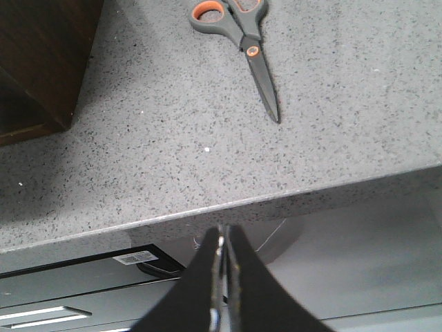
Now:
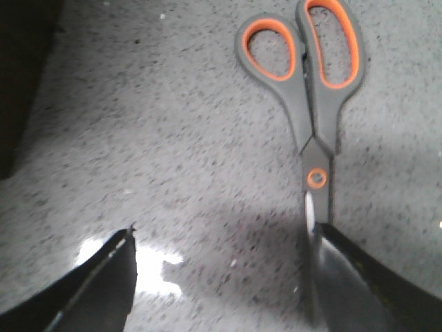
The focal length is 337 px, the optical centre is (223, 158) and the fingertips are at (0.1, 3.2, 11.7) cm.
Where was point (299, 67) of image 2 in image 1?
[227, 12]
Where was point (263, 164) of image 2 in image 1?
[222, 64]
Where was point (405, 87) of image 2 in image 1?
[295, 0]
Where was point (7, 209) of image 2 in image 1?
[70, 143]
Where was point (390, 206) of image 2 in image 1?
[306, 50]
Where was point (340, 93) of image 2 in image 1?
[254, 12]
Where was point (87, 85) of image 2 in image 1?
[110, 73]
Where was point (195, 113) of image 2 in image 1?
[174, 59]
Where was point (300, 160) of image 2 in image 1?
[243, 54]
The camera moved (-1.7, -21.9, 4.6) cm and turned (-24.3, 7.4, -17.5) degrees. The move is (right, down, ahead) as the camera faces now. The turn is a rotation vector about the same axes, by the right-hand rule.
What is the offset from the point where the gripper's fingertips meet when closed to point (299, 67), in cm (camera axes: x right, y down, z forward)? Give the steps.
Same point in image 1: (227, 12)
Lens distortion: small
Corrected for the turn = (227, 12) rotated by (24.3, -7.4, 17.5) degrees = (264, -204)
Shift in y = -204 − 67 = -271 px
Pixels from centre = -204 − 158 = -362 px
Depth = (focal length × move down − pixels from centre × move ahead) ÷ shift = (337 × (-21.9) − (-362) × 4.6) ÷ (-271) = (-7380.3 − (-1665.2)) ÷ (-271) = -5715.1 ÷ (-271) = 21.1 cm
Right of the camera = (x − centre x) × depth ÷ focal length = (299 − 223) × 21.1 ÷ 337 = 4.8 cm
Down from the camera = (y − centre y) × depth ÷ focal length = (67 − 158) × 21.1 ÷ 337 = -5.7 cm
From the fingertips = (right, down, depth) − fingertips = (4.8, -5.7, 21.1) − (0.1, 3.2, 11.7) = (4.7, -8.9, 9.4) cm
Is that point where the fingertips would close? no
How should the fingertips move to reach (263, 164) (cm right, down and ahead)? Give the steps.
Same point in image 1: (222, 64)
Lens distortion: small
Corrected for the turn = (222, 64) rotated by (24.3, -7.4, 17.5) degrees = (234, -124)
Shift in y = -124 − 164 = -288 px
Pixels from centre = -124 − 158 = -282 px
Depth = (focal length × move down − pixels from centre × move ahead) ÷ shift = (337 × (-21.9) − (-282) × 4.6) ÷ (-288) = (-7380.3 − (-1297.2)) ÷ (-288) = -6083.1 ÷ (-288) = 21.1 cm
Right of the camera = (x − centre x) × depth ÷ focal length = (263 − 223) × 21.1 ÷ 337 = 2.5 cm
Down from the camera = (y − centre y) × depth ÷ focal length = (164 − 158) × 21.1 ÷ 337 = 0.4 cm
From the fingertips = (right, down, depth) − fingertips = (2.5, 0.4, 21.1) − (0.1, 3.2, 11.7) = (2.4, -2.8, 9.4) cm
Is that point where the fingertips would close? no
